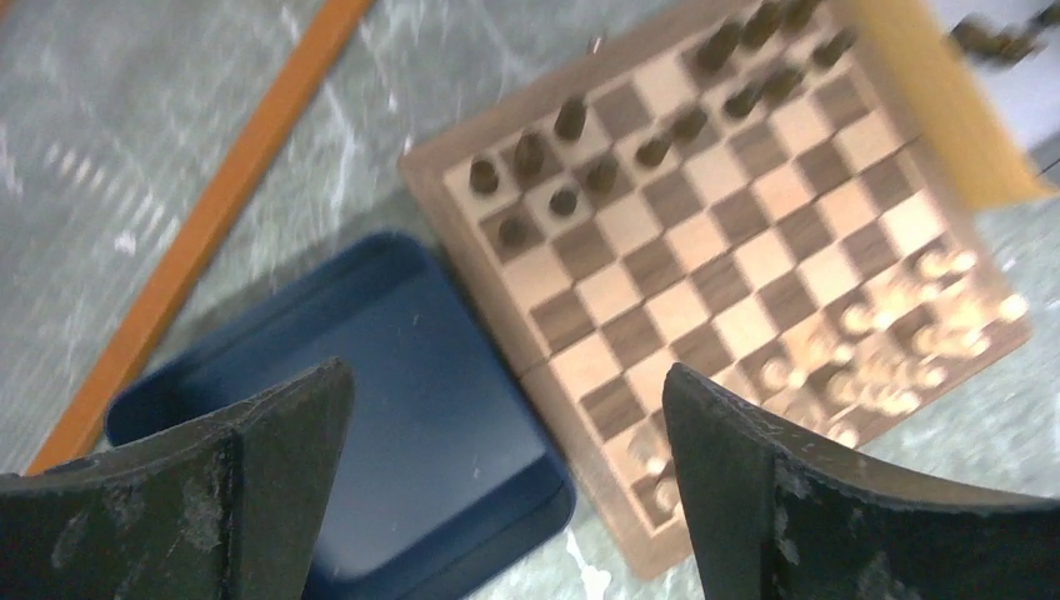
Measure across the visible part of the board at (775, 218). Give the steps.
Actual span: about 28.4 cm
Edges: (517, 372), (916, 134)
Span in pixels = sqrt((916 - 517)^2 + (372 - 134)^2) = 465 px
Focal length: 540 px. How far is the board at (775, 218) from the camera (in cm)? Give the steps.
Depth = focal length * actual span / span in pixels = 540 * 28.4 / 465 = 33.0 cm
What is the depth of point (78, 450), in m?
0.298
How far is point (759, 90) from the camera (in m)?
0.323
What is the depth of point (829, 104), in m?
0.326
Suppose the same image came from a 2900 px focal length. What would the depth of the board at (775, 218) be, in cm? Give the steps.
Depth = focal length * actual span / span in pixels = 2900 * 28.4 / 465 = 177.1 cm
